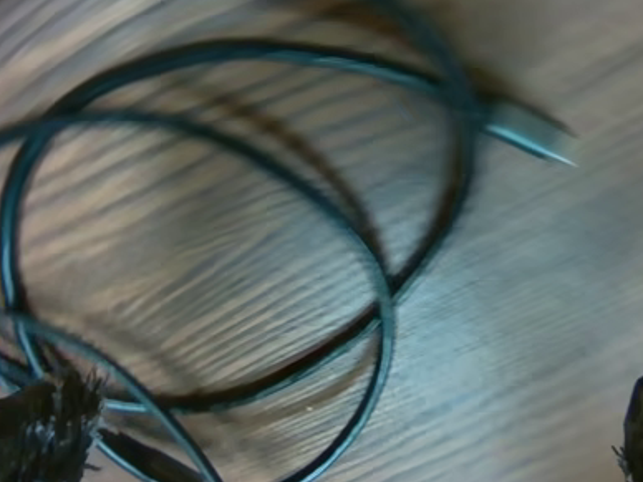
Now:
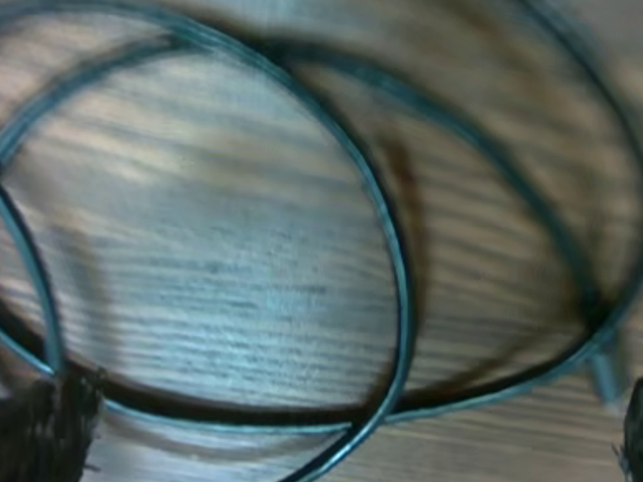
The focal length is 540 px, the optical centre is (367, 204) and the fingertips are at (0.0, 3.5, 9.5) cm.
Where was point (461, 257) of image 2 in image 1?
[342, 136]
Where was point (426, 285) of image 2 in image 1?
[337, 173]
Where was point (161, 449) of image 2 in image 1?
[285, 417]
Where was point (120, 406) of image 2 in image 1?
[223, 404]
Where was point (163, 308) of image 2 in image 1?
[195, 321]
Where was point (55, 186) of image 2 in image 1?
[62, 293]
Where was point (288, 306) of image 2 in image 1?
[266, 261]
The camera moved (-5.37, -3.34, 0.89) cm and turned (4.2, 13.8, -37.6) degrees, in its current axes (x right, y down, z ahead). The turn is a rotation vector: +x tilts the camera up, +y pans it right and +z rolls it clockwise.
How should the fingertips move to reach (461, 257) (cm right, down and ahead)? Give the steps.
In image 1: (342, 136)
Lens distortion: small
Corrected for the turn = (342, 136) rotated by (-4.2, -13.8, 37.6) degrees = (254, 129)
Parallax in x = 254 - 461 = -207 px
Pixels from centre = 254 - 367 = -113 px
Depth = (focal length * move right - pixels from centre * move ahead) / parallax = (540 * (-5.37) - (-113) * 0.89) / (-207) = (-2899.8 - (-100.57)) / (-207) = -2799.23 / (-207) = 13.5 cm
Right of the camera = (x - centre x) * depth / focal length = (461 - 367) * 13.5 / 540 = 2.4 cm
Down from the camera = (y - centre y) * depth / focal length = (257 - 204) * 13.5 / 540 = 1.3 cm
From the fingertips = (right, down, depth) - fingertips = (2.4, 1.3, 13.5) - (0.0, 3.5, 9.5) = (2.4, -2.2, 4.0) cm
Is that point where the fingertips would close? no
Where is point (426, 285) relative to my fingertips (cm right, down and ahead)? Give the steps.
In image 1: (337, 173)
Lens distortion: small
Corrected for the turn = (337, 173) rotated by (-4.2, -13.8, 37.6) degrees = (226, 155)
Parallax in x = 226 - 426 = -200 px
Pixels from centre = 226 - 367 = -141 px
Depth = (focal length * move right - pixels from centre * move ahead) / parallax = (540 * (-5.37) - (-141) * 0.89) / (-200) = (-2899.8 - (-125.49)) / (-200) = -2774.31 / (-200) = 13.9 cm
Right of the camera = (x - centre x) * depth / focal length = (426 - 367) * 13.9 / 540 = 1.5 cm
Down from the camera = (y - centre y) * depth / focal length = (285 - 204) * 13.9 / 540 = 2.1 cm
From the fingertips = (right, down, depth) - fingertips = (1.5, 2.1, 13.9) - (0.0, 3.5, 9.5) = (1.5, -1.4, 4.4) cm
Is that point where the fingertips would close? no
